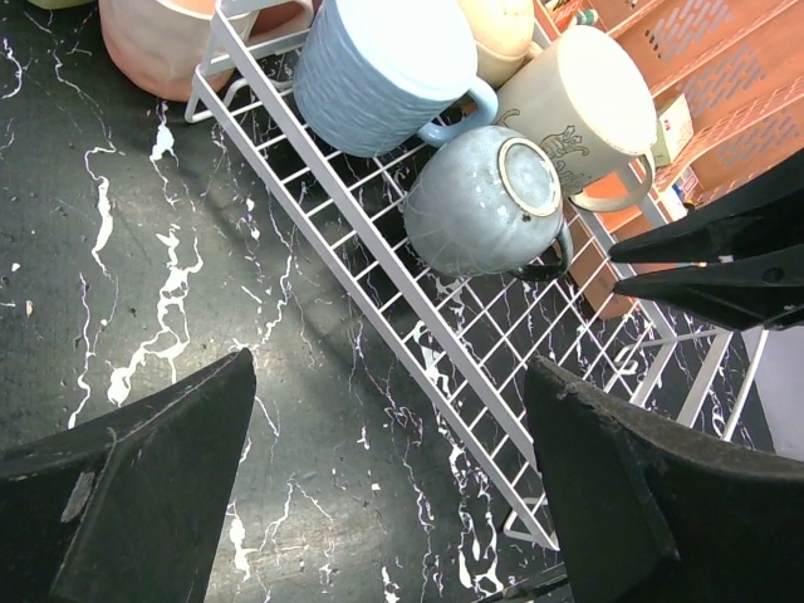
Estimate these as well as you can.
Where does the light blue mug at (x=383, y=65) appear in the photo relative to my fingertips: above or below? above
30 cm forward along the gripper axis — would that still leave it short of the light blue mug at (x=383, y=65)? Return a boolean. false
